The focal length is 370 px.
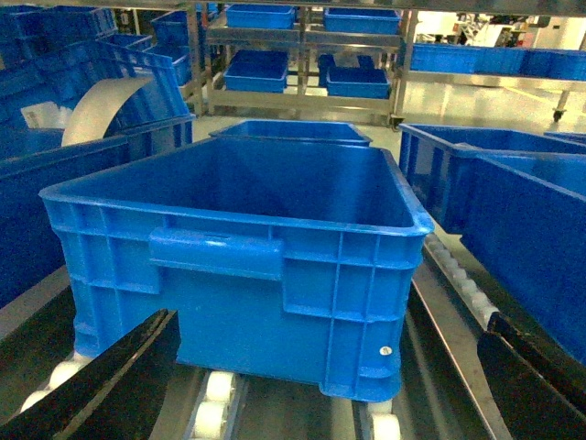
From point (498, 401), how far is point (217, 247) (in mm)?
219

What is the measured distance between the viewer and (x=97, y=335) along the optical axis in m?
0.35

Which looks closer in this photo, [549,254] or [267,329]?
[267,329]

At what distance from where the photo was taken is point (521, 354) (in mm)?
86

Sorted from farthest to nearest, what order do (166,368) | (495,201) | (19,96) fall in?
(19,96), (495,201), (166,368)

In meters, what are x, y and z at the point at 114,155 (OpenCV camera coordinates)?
(-0.328, -0.129, 0.646)

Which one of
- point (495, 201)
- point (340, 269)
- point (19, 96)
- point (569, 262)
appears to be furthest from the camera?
point (19, 96)

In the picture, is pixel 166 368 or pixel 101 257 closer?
pixel 166 368

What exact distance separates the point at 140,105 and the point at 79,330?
599 millimetres

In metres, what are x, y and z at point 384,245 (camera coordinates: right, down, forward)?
(0.063, 0.013, 0.279)

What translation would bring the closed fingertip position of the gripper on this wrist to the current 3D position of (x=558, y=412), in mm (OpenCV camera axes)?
(44, 16, -25)

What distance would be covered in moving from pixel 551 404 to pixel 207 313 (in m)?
0.29

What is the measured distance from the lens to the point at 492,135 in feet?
3.55

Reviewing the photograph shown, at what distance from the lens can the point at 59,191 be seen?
324 millimetres

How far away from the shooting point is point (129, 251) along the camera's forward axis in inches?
12.32

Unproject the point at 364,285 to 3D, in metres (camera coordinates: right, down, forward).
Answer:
(0.051, 0.046, 0.293)

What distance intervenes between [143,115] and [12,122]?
24.6 centimetres

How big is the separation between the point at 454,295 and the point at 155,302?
1.476ft

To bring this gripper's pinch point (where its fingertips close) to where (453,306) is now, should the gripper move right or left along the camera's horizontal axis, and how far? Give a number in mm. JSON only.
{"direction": "right", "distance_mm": 180}

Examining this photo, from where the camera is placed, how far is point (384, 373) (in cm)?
31.6

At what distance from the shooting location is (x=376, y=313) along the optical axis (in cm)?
30.4

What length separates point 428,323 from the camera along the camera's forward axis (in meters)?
0.45

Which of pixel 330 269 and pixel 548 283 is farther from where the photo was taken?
pixel 548 283

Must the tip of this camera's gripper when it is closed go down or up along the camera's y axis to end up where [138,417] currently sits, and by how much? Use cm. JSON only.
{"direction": "down", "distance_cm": 2.1}

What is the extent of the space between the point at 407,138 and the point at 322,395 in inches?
32.57

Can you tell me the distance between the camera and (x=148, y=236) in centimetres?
28.9

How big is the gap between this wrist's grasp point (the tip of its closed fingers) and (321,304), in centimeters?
21.0
